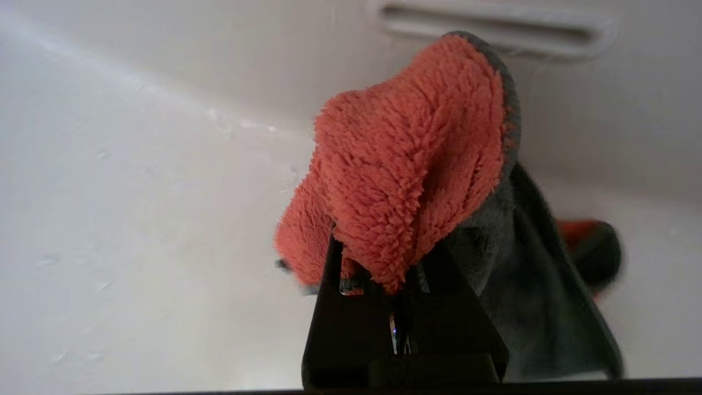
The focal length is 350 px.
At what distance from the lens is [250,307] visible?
0.212 m

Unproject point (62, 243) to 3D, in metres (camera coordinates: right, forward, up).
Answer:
(-0.182, 0.219, -0.028)

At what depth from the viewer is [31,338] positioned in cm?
21.8

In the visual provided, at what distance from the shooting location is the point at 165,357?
0.217 metres

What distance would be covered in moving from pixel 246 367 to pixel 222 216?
93 mm

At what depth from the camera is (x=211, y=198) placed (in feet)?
0.697

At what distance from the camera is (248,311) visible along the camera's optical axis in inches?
8.37

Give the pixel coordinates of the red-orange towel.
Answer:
(411, 164)

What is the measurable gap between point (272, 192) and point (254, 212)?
17 millimetres

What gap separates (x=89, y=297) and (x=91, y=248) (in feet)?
0.100

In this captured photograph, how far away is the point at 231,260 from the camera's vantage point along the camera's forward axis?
213 millimetres

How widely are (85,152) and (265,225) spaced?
0.119m

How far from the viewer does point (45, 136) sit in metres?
0.207

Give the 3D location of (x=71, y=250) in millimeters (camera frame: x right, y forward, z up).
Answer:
(-177, 219, -32)

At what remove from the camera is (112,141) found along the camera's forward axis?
21.1cm
